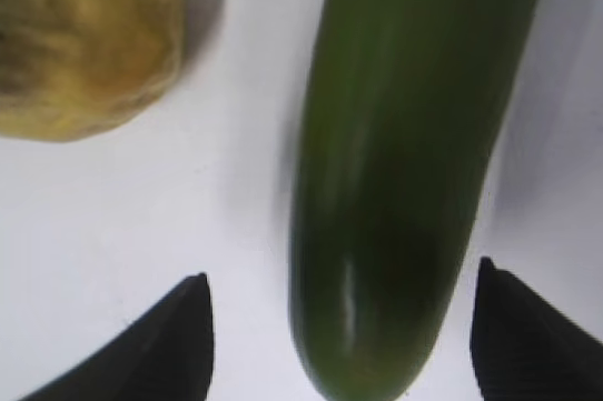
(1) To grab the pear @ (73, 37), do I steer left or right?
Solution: Left
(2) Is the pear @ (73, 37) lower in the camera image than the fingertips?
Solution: No
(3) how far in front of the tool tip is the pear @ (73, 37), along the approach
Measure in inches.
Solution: About 0.7 inches
